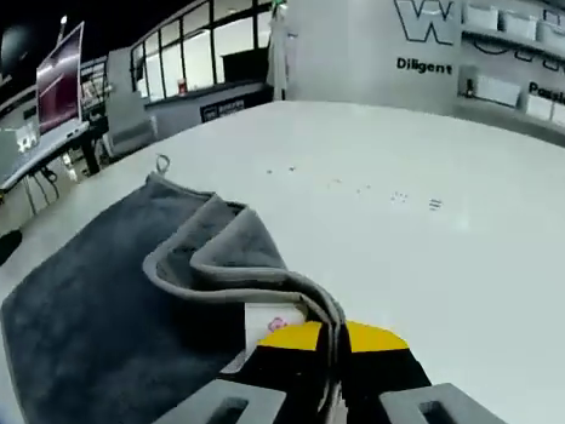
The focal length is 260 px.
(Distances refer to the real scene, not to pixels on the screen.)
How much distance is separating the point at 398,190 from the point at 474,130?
468 mm

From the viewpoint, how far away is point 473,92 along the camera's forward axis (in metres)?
1.416

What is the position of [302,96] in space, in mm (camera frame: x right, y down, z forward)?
(176, -1200, 2473)

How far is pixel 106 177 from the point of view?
481 millimetres

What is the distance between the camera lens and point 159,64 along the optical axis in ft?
15.513

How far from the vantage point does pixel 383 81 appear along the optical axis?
82.17 inches

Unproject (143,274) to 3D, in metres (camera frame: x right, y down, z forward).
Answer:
(-0.124, 0.054, 0.198)

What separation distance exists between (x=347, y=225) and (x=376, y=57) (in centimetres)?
243.7

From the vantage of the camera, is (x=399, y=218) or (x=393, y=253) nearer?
(x=393, y=253)

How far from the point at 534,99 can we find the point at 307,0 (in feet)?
7.420

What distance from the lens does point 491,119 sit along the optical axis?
1.476 metres

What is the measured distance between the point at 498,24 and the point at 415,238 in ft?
6.899

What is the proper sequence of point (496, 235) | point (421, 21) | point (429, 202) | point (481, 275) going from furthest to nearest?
point (421, 21) → point (429, 202) → point (496, 235) → point (481, 275)

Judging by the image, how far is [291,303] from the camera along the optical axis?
13.6 centimetres

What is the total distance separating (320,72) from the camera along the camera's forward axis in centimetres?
226.1

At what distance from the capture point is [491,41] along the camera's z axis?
1.263m

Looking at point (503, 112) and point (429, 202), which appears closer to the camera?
point (429, 202)
